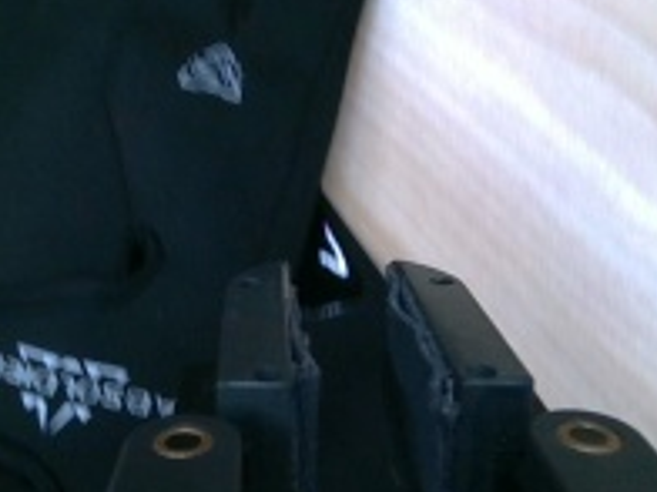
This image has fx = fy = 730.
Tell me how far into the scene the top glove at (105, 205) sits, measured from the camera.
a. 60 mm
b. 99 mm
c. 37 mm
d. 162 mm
d. 162 mm

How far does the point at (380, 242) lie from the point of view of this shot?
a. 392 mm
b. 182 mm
b. 182 mm

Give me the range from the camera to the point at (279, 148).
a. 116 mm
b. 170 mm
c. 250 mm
b. 170 mm

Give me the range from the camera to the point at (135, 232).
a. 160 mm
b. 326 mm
a. 160 mm

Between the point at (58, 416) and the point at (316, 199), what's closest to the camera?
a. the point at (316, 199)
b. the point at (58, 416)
b. the point at (58, 416)

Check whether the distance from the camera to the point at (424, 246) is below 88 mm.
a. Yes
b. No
b. No

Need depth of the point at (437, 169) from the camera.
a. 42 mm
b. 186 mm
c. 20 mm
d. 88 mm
b. 186 mm

